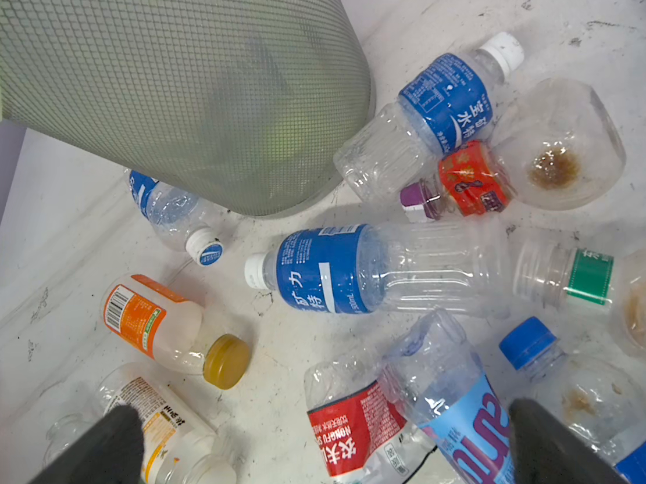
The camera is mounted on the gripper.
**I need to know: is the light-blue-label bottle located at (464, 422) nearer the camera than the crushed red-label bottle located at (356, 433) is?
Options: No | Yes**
Yes

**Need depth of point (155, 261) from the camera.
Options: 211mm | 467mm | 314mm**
467mm

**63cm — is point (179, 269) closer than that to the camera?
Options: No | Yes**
Yes

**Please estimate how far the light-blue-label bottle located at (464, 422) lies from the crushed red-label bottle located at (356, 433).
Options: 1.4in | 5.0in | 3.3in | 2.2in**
3.3in

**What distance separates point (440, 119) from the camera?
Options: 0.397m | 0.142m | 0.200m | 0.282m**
0.282m

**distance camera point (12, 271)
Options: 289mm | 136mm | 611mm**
611mm

